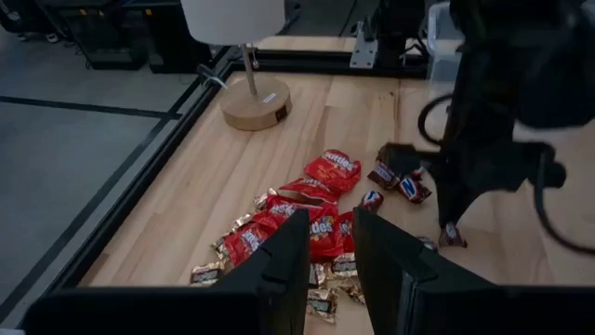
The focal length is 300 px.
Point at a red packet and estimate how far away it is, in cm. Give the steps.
Location: (333, 170)
Edges: (317, 159), (357, 182)
Size in the image = √((357 - 317)² + (182 - 159)²) = 46 px
True size ≈ 7.2 cm
Distance = focal length · true size / size in the image = 300 · 7.2 / 46 = 47.0 cm
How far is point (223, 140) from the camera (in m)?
0.563
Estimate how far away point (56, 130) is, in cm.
209.8
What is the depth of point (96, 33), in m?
2.451
